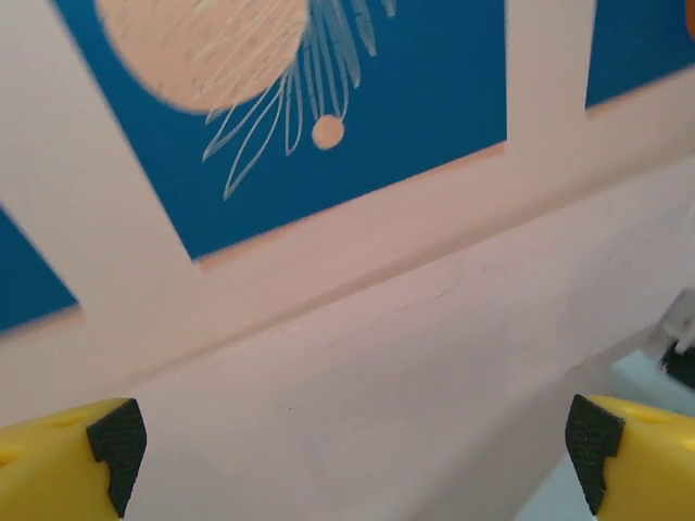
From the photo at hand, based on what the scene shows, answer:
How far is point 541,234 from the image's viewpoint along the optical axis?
0.582m

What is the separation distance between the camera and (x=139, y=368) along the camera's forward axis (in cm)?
52.6

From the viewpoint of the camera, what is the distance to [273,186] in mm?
473

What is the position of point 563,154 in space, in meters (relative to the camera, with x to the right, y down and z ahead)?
(0.302, -0.148, 0.596)

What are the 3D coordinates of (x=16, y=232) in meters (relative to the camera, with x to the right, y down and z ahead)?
(-0.318, -0.026, 0.406)

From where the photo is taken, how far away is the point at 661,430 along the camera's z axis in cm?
7.2

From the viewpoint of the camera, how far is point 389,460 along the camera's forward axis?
0.380m

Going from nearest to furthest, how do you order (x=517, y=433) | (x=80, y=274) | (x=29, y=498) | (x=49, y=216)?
(x=29, y=498) < (x=517, y=433) < (x=49, y=216) < (x=80, y=274)

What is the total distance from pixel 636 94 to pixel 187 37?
0.590 metres

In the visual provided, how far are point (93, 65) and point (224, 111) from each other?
0.372 ft

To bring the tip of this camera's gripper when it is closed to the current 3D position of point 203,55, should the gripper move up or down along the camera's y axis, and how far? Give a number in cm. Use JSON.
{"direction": "up", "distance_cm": 22.2}

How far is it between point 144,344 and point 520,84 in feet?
1.823

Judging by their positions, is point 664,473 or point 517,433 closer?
point 664,473

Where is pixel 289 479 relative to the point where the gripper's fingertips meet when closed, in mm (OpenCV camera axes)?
(-55, 165, 294)

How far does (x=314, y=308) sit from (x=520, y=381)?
26.7 cm

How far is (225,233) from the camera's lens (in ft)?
1.577

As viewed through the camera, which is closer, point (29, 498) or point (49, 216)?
point (29, 498)

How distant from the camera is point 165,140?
0.412 m

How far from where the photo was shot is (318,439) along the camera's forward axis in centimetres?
41.3

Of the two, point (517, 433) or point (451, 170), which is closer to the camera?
point (517, 433)

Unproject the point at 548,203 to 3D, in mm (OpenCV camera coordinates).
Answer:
(296, -83, 626)

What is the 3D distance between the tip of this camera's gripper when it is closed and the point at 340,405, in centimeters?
36.3

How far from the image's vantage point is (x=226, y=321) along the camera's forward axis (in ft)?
1.759

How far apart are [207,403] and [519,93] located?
523 mm

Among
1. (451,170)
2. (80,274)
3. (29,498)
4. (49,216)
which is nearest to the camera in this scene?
(29,498)

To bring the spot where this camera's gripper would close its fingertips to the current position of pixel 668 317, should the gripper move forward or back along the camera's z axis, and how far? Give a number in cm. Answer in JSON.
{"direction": "forward", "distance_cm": 11.1}

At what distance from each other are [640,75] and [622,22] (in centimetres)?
8.8
